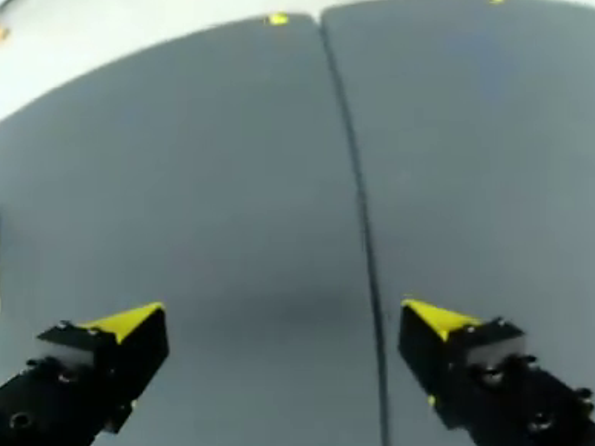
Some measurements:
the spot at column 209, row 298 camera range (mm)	263
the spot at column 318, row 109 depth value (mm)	274
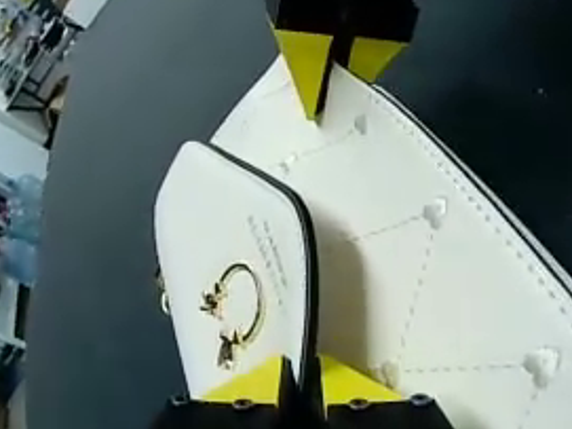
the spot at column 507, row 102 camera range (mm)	165
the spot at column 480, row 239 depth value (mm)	98
